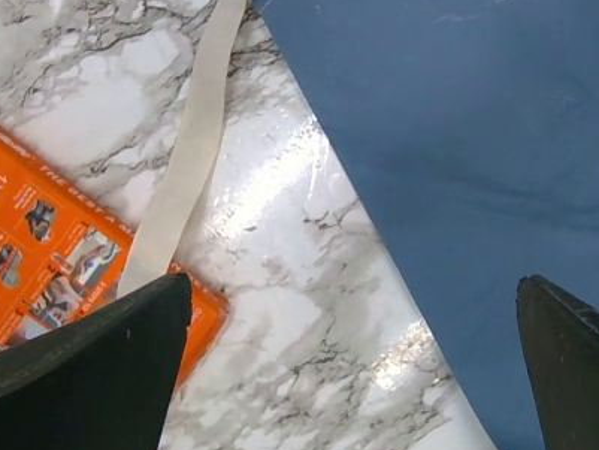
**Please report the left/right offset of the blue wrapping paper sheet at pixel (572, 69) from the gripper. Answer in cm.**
12 centimetres right

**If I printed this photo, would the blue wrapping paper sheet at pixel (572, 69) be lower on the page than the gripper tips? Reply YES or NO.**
NO

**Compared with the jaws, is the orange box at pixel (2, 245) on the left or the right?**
left

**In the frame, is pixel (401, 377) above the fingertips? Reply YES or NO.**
NO

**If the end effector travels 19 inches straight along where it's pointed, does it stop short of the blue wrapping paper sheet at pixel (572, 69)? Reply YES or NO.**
NO

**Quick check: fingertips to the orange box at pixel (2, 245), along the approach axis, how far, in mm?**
approx. 112 millimetres

